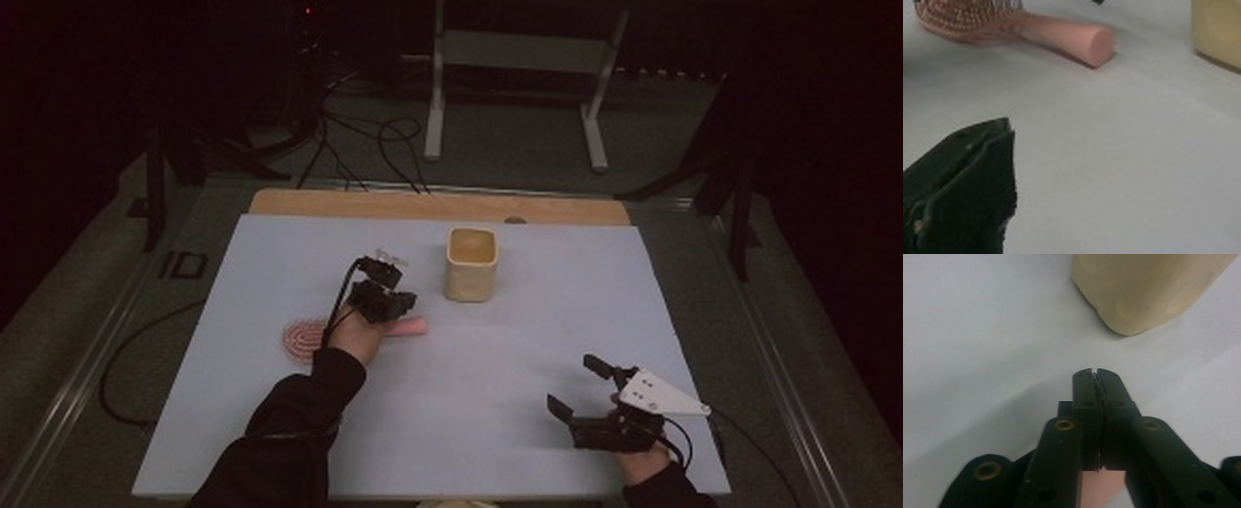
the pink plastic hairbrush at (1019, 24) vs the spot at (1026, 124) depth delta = 93 millimetres
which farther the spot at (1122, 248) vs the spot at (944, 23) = the spot at (944, 23)
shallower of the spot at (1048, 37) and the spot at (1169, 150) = the spot at (1169, 150)
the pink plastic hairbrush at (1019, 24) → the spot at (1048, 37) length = 37 millimetres
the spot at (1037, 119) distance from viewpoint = 291 millimetres
